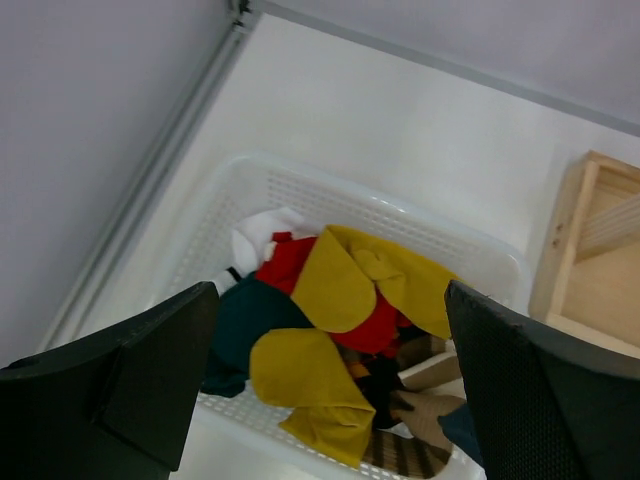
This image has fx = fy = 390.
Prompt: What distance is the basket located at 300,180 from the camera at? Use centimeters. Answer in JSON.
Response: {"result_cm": 41.8}

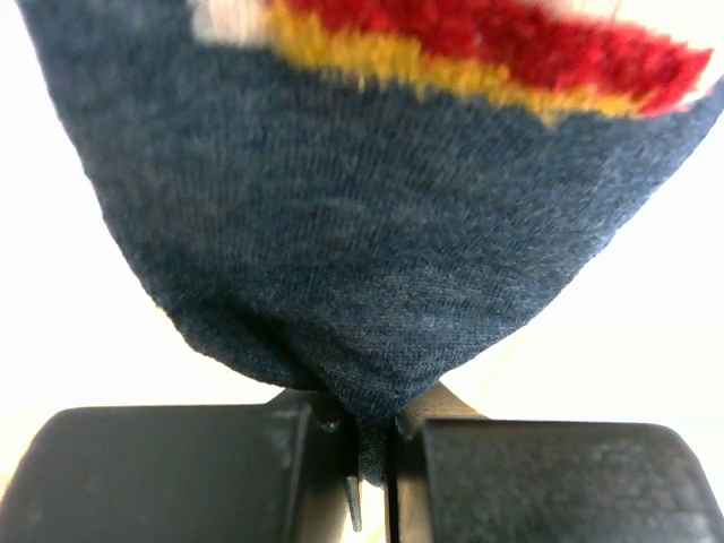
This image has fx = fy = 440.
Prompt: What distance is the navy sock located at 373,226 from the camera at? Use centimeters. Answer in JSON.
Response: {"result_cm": 7.3}

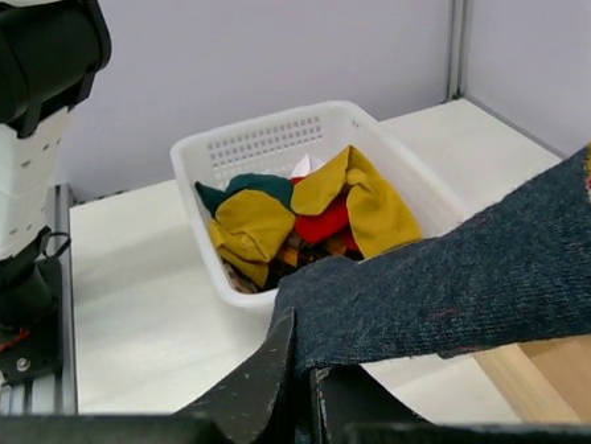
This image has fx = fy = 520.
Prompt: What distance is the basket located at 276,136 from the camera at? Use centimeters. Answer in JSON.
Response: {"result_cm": 73.7}

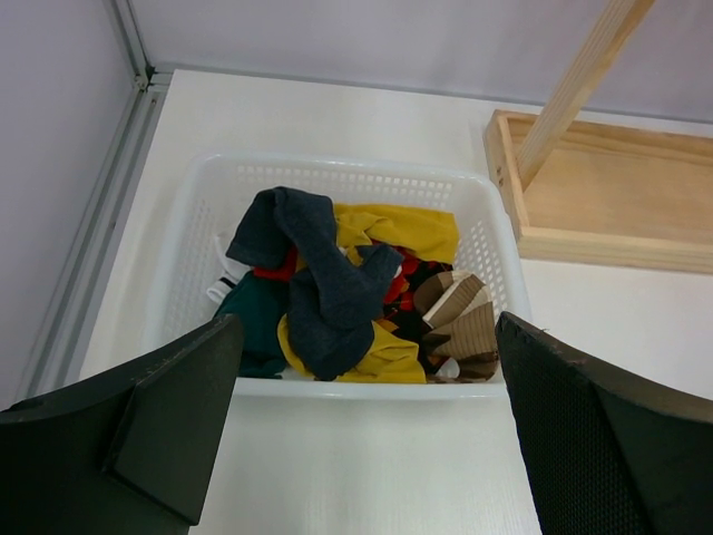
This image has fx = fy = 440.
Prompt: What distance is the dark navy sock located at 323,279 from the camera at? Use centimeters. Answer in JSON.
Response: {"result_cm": 40.6}

